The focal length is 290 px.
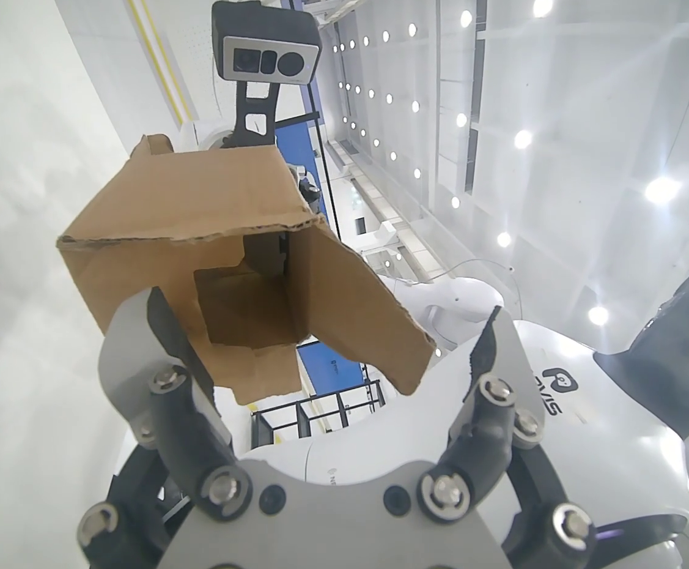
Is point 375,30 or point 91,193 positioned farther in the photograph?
point 375,30

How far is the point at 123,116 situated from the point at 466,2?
478.4 cm

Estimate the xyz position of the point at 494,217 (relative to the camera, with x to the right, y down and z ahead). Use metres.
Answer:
(2.394, -1.070, 4.698)

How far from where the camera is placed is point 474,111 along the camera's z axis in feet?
14.75

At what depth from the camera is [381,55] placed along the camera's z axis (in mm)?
5948

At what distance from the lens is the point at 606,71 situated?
281.2 cm

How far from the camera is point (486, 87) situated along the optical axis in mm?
4124

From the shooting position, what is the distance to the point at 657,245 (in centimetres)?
290.3

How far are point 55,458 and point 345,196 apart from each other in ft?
22.48

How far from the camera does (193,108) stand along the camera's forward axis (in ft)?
8.17

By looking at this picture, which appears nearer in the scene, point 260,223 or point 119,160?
point 260,223

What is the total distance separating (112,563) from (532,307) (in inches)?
213.05

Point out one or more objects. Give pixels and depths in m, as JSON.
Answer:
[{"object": "carton", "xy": [184, 210], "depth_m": 0.102}]

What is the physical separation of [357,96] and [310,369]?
6342 mm

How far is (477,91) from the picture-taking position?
430.6cm

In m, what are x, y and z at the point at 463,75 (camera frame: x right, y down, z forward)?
(1.821, -3.187, 4.437)

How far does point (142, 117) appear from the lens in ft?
6.12

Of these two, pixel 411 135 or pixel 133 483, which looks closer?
pixel 133 483
